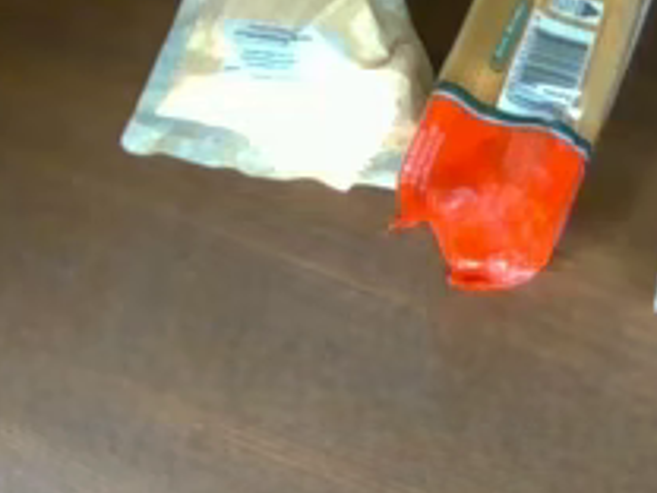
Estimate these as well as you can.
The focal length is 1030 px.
Point column 127, row 156 vs point column 516, row 90: is the first one nearer the camera? (Y/N) Answer: N
please estimate depth for point column 563, row 200
Report lengths in centimetres. No need to be exact. Answer: 38
How long would a straight line from point column 352, row 308 to point column 364, row 475 be? Report lengths in centimetres. No need to be exact. Answer: 7
Report the depth value at point column 443, row 257. Report lengths in centimetres. No need to be exact. Answer: 42
What's the distance to point column 364, row 475 from the camera position? Report lengths in centimetres. No need to be exact. Answer: 39
Q: distance between point column 557, row 80 and point column 443, row 257? Report lengths in centimetres. No need to be exact. Answer: 8
Quick one: depth of point column 557, row 80? Report lengths in centimetres. No need to be exact. Answer: 39
